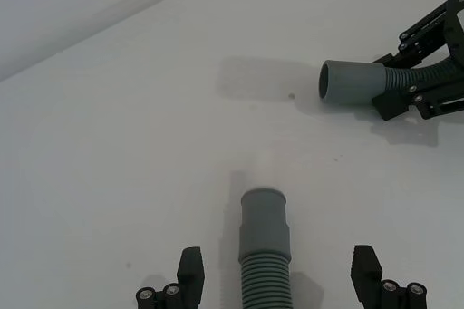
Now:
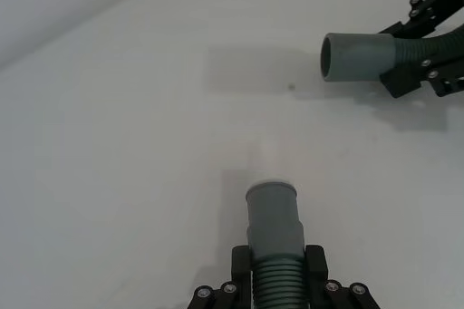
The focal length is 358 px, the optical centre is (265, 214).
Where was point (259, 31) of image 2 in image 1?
[266, 53]
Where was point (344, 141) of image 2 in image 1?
[342, 151]
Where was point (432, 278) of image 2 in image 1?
[421, 274]
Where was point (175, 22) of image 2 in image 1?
[190, 43]
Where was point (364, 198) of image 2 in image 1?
[359, 202]
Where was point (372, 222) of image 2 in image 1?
[367, 223]
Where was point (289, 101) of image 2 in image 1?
[292, 115]
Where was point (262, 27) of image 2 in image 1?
[269, 49]
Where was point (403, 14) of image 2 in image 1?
[397, 40]
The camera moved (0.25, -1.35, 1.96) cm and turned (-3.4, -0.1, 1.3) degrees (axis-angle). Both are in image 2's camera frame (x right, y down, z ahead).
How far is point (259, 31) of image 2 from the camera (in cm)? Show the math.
Match in image 1: (266, 53)
Lens distortion: small
Without the rotation = (266, 53) rotated by (3.4, 0.1, -1.3) degrees = (263, 27)
Disparity in x = 263 - 259 = 4 px, too small to triangulate
Depth ≈ 27.4 cm
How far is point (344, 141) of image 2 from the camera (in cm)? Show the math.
Match in image 1: (342, 151)
Lens distortion: small
Without the rotation = (342, 151) rotated by (3.4, 0.1, -1.3) degrees = (342, 127)
Disparity in y = 127 - 141 = -14 px
Pixels from centre = 127 - 214 = -87 px
Depth = (focal length × move down - pixels from centre × move ahead) / disparity = (358 × (-1.35) - (-87) × 1.96) / (-14) = (-483.3 - (-170.52)) / (-14) = -312.78 / (-14) = 22.3 cm
